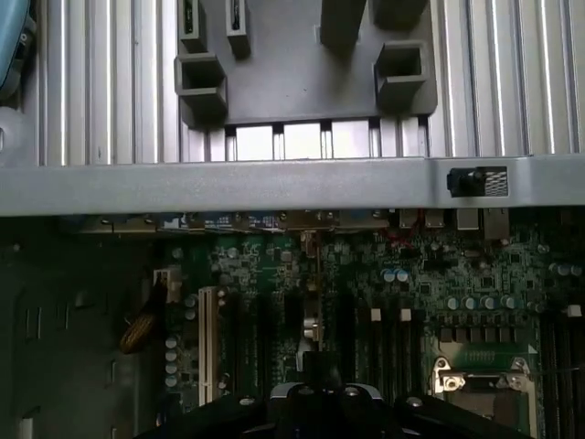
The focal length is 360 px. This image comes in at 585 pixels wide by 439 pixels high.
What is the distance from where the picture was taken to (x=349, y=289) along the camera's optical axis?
0.872 feet

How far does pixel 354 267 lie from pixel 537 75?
224mm

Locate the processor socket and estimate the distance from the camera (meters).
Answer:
(481, 384), 0.256 meters

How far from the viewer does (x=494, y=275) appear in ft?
0.861

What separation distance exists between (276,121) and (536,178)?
211mm

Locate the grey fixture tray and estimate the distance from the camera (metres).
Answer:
(302,63), 0.295 metres

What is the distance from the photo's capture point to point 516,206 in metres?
0.117

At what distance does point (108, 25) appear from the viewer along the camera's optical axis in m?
0.310

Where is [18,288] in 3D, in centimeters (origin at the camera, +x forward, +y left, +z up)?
(14.3, 11.0, -2.6)

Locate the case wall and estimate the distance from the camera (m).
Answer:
(270,184), 0.118 m

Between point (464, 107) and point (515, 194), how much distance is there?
0.209m

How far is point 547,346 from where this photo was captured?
0.842ft

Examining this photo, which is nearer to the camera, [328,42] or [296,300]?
[296,300]

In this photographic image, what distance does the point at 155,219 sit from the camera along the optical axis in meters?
0.160

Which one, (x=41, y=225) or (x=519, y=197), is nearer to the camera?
(x=519, y=197)

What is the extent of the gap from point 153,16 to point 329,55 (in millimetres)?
157

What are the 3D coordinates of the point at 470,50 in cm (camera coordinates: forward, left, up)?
(29.9, -15.0, 14.5)

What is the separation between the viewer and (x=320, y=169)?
0.387 feet

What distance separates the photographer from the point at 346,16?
260 millimetres

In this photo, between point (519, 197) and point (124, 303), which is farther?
point (124, 303)

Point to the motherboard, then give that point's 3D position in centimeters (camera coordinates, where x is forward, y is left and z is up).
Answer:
[275, 302], at (26.8, 1.2, -5.8)
